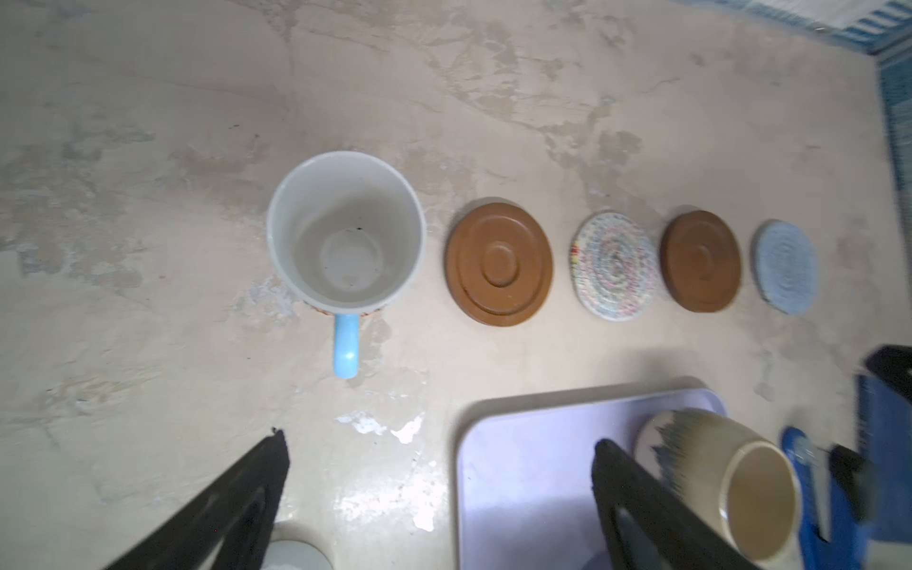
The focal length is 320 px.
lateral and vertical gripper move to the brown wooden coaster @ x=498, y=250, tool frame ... Right: 5 cm; down: 3 cm
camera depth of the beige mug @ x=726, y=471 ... 23 cm
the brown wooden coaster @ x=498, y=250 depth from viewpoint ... 30 cm
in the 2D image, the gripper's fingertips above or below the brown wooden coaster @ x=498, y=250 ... Below
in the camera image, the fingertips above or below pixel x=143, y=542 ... Above
